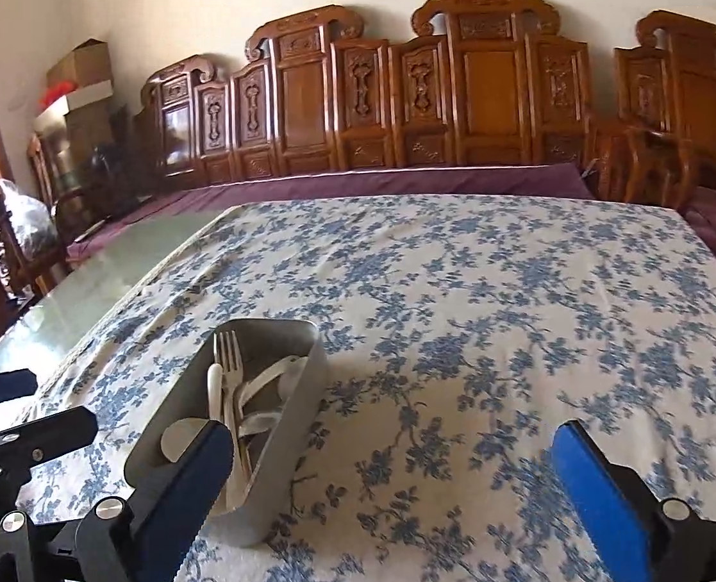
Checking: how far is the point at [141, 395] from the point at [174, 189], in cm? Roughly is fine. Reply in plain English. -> A string stretched from the point at [141, 395] to the point at [174, 189] would measure 167 centimeters.
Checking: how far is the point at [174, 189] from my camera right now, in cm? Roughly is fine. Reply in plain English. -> The camera is separated from the point at [174, 189] by 179 centimeters.
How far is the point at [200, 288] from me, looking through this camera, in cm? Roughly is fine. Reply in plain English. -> The depth of the point at [200, 288] is 59 centimeters.
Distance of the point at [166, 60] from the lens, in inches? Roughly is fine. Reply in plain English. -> From the viewpoint of this photo, the point at [166, 60] is 62 inches away.
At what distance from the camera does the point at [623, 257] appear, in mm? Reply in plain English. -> The estimated depth of the point at [623, 257] from the camera is 476 millimeters.
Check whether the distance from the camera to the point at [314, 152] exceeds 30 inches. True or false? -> true
